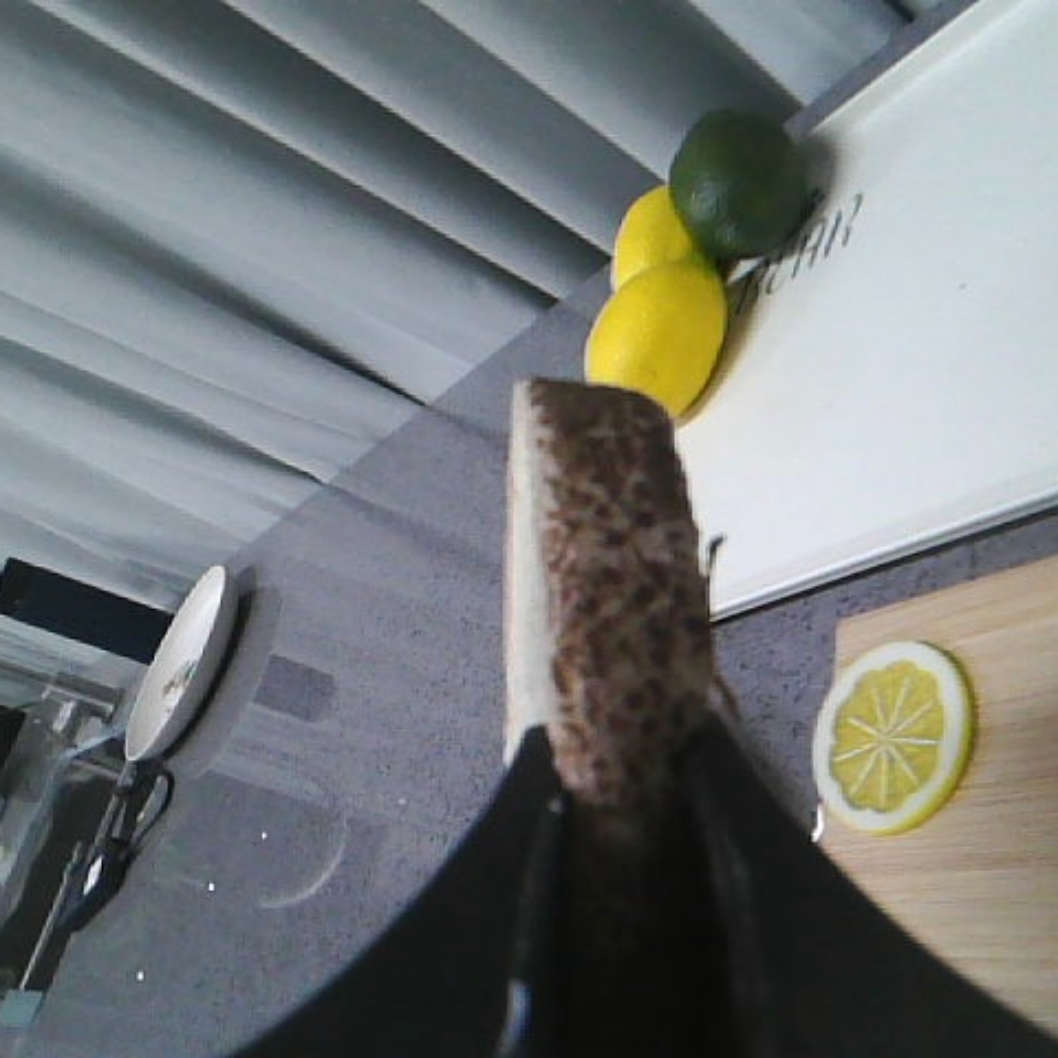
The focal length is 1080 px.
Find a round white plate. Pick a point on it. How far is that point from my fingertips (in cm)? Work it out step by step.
Where the fingertips would meet: at (642, 801), depth ≈ 11.7 cm
Round white plate: at (192, 638), depth ≈ 112.6 cm
Forward = object depth - fingertip depth = 112.6 - 11.7 = 100.9 cm
Right of the fingertips ≈ -43.8 cm
Down from the fingertips ≈ 10.7 cm
Straight-line distance = sqrt(forward^2 + right^2 + down^2) = sqrt(100.9^2 + (-43.8)^2 + 10.7^2) = 110.5 cm
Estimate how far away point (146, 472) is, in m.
1.114
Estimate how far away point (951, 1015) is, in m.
0.062
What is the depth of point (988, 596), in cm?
31.8
